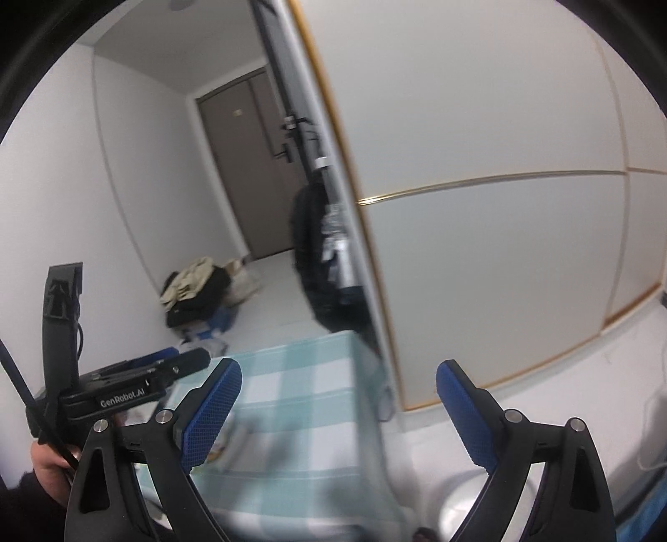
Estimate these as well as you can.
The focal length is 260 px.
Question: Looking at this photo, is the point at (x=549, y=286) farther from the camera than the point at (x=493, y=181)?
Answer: yes

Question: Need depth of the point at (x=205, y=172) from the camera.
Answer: 2.16 m

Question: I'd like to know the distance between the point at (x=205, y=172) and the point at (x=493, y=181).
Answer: 2.63 m

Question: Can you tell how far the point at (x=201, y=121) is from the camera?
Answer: 1.98 m

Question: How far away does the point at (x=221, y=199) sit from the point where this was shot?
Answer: 2.39 m

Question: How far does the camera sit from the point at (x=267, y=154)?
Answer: 2.24 m

